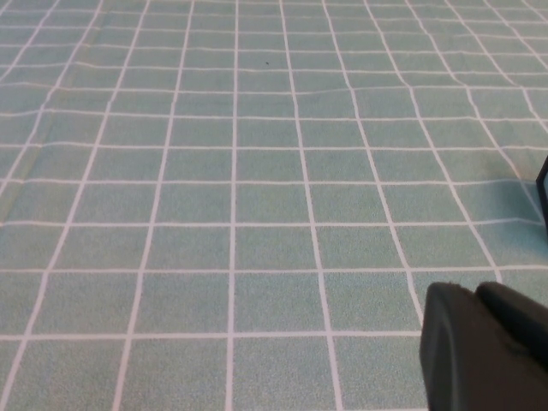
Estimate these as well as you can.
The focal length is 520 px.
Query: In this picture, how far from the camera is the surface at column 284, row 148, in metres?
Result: Roughly 0.366 m from the viewpoint.
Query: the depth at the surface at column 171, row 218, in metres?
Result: I'd estimate 0.307 m.
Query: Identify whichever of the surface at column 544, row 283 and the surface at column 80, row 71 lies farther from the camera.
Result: It would be the surface at column 80, row 71.
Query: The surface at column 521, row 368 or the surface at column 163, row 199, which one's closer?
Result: The surface at column 521, row 368 is closer.
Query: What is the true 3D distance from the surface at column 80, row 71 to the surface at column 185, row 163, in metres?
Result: Best guess: 0.161 m.
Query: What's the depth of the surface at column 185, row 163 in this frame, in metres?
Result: Maybe 0.348 m.
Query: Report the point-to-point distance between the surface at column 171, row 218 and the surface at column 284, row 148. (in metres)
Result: Estimated: 0.103 m.
